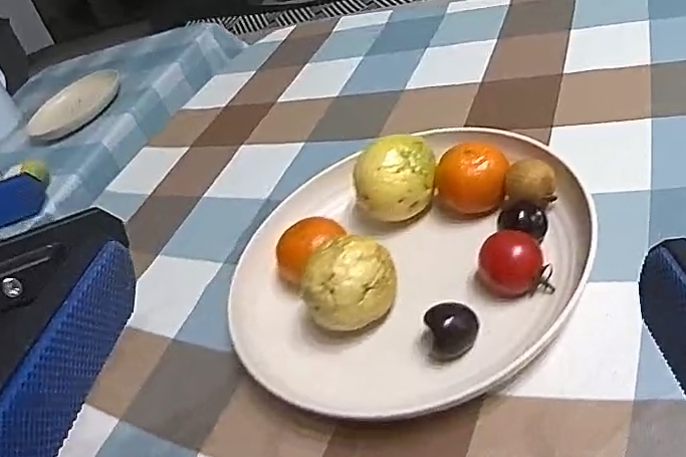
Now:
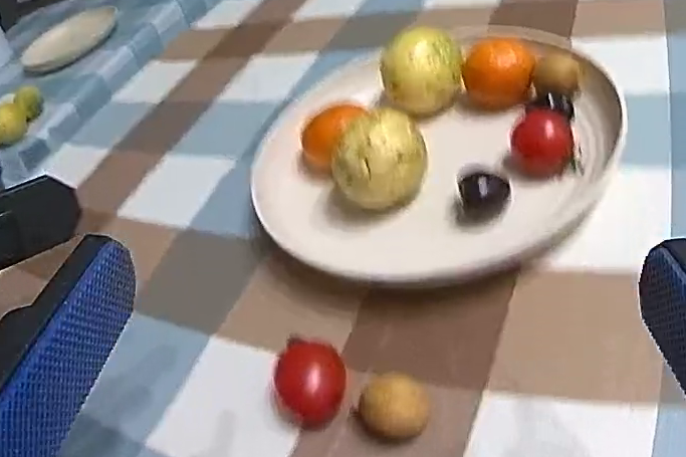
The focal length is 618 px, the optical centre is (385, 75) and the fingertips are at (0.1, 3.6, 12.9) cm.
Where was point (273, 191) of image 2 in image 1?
[249, 314]
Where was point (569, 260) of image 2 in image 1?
[533, 389]
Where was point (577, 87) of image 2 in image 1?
[551, 196]
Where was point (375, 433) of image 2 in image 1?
out of view
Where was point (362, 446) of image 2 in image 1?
out of view
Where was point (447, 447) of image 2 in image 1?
out of view
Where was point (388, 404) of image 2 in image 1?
out of view
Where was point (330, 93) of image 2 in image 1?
[306, 202]
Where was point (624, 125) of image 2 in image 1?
[593, 244]
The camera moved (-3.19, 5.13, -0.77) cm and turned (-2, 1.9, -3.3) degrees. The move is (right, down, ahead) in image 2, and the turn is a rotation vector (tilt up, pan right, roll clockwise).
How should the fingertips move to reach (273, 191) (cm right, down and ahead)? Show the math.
Same point in image 1: (249, 314)
Lens distortion: too large to triangulate
Estimated depth ≈ 33.4 cm
Right of the camera ≈ -6.2 cm
Down from the camera ≈ 6.4 cm
From the fingertips = (right, down, depth) - fingertips = (-6.2, 6.4, 33.4) - (0.1, 3.6, 12.9) = (-6.3, 2.8, 20.5) cm
Would closing now pinch that exact spot? no
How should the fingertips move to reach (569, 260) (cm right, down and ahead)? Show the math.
Same point in image 1: (533, 389)
Lens distortion: too large to triangulate
Estimated depth ≈ 26.0 cm
Right of the camera ≈ 8.3 cm
Down from the camera ≈ 8.3 cm
From the fingertips = (right, down, depth) - fingertips = (8.3, 8.3, 26.0) - (0.1, 3.6, 12.9) = (8.2, 4.7, 13.1) cm
Would closing now pinch that exact spot? no
